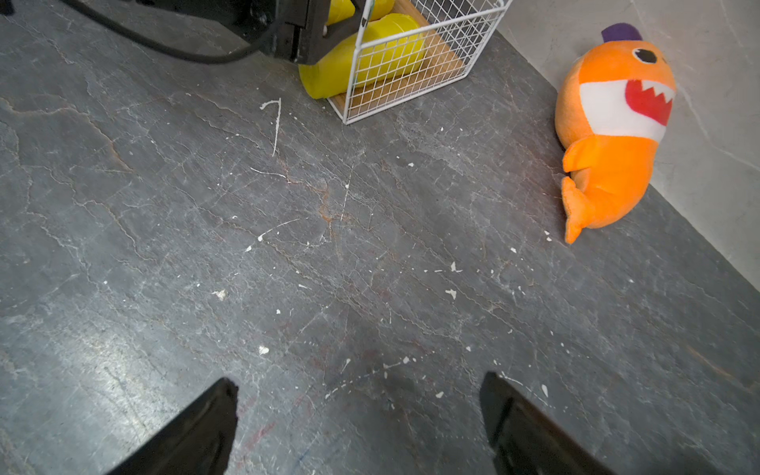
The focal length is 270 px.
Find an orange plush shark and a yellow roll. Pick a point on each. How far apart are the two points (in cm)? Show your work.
Orange plush shark: pixel (618, 88), depth ~ 27.7 cm
Yellow roll: pixel (394, 58), depth ~ 26.1 cm
Difference in the image plane ~ 23.6 cm
Depth difference = 27.7 - 26.1 = 1.6 cm
Distance = sqrt(difference in the image plane**2 + depth difference**2) = sqrt(23.6**2 + 1.6**2) = 23.7 cm
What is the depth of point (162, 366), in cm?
18.2
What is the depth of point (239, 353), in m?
0.20
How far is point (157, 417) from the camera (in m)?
0.17
